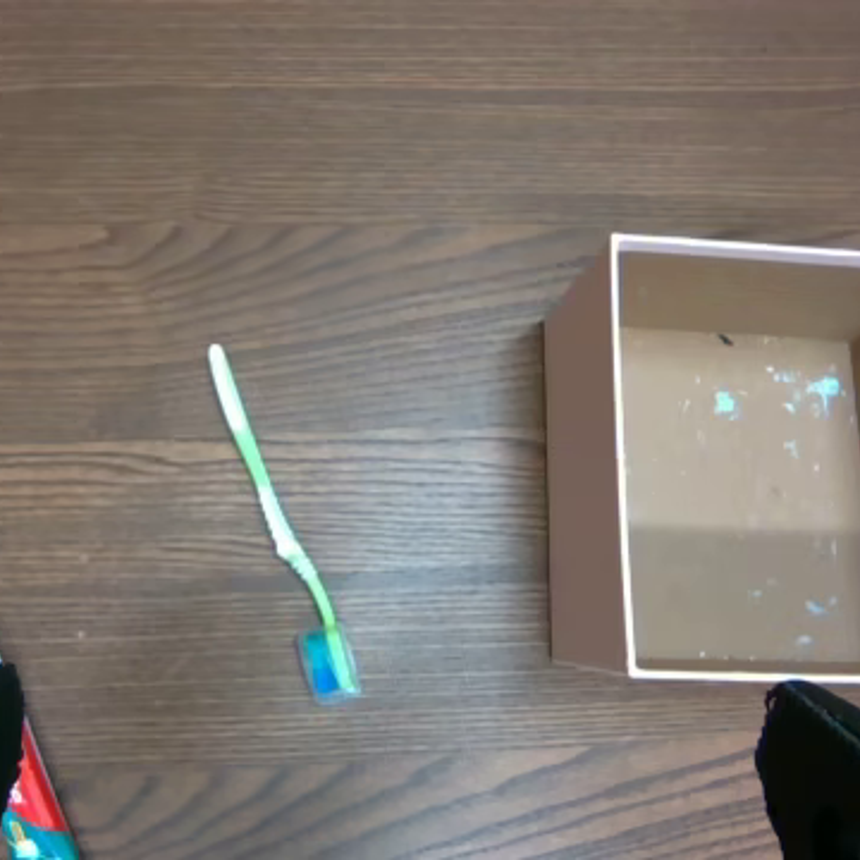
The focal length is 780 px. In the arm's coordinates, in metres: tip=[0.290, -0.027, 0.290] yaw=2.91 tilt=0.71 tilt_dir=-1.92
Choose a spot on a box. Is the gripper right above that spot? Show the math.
Box: pixel (801, 526)
Going straight down, the gripper lands at: (320, 649)
Error right in the image ≈ 0.258 m
Error up in the image ≈ 0.066 m
Image right, in the arm's axes = (cos(yaw), sin(yaw)) = (cos(2.91), sin(2.91)) = (-0.973, 0.230)
Image up, in the arm's axes = (-sin(yaw), cos(yaw)) = (-0.230, -0.973)
Move = error right × image right + error up × image up = 0.258 × (-0.973, 0.230) + 0.066 × (-0.230, -0.973) = (-0.266, -0.005) m
Target = tip + move = (0.290, -0.027) + (-0.266, -0.005) = (0.024, -0.032) m
Length of the move = √((-0.266)² + (-0.005)²) = 0.266 m
Lined up (within 0.02 m)? 0.266 ≥ 0.02, so no
